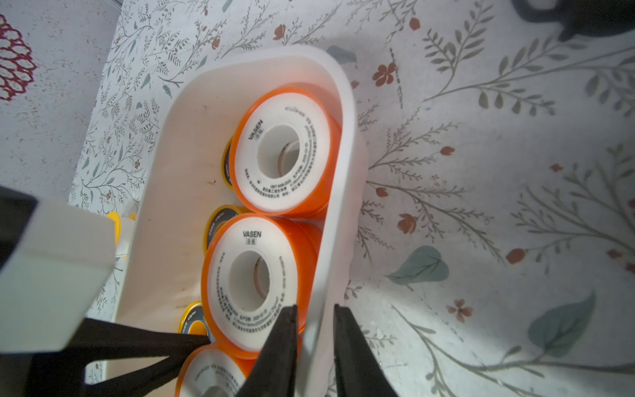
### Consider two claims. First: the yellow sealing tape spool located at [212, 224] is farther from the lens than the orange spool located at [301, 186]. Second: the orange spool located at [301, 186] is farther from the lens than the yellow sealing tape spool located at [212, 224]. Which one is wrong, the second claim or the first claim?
The second claim.

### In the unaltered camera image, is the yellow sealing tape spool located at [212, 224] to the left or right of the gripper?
Left.

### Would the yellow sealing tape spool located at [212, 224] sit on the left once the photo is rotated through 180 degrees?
No.

